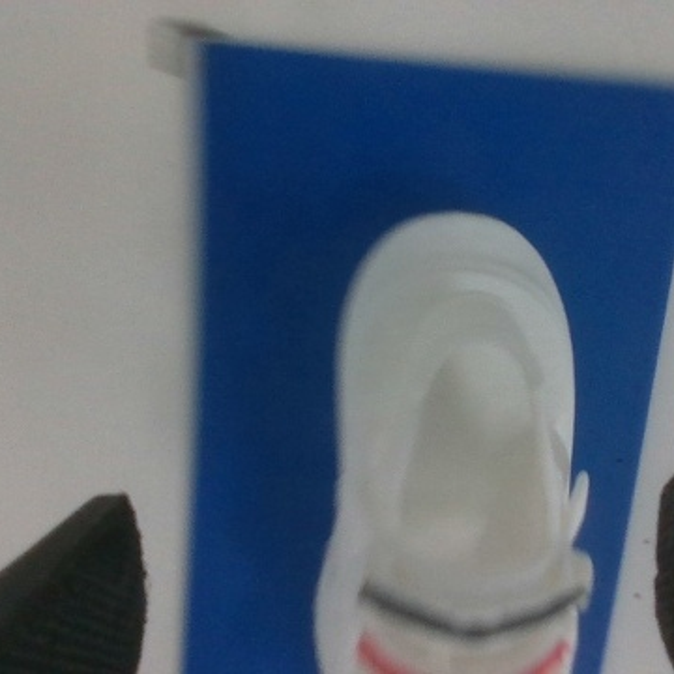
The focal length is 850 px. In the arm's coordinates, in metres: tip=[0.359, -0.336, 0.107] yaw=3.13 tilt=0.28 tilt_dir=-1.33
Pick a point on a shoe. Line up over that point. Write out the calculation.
Shoe: at (482, 455)
Spot straight below the gripper: (423, 440)
Error right in the picture ≈ 0.012 m
Error up in the picture ≈ -0.004 m
Picture right, in the arm's axes = (cos(yaw), sin(yaw)) = (cos(3.13), sin(3.13)) = (-1.000, 0.012)
Picture up, in the arm's axes = (-sin(yaw), cos(yaw)) = (-0.012, -1.000)
Move = error right × picture right + error up × picture up = 0.012 × (-1.000, 0.012) + (-0.004) × (-0.012, -1.000) = (-0.012, 0.004) m
Target = tip + move = (0.359, -0.336) + (-0.012, 0.004) = (0.347, -0.332) m
Length of the move = √((-0.012)² + 0.004²) = 0.013 m
Already lined up (within 0.02 m)? 0.013 < 0.02, so yes
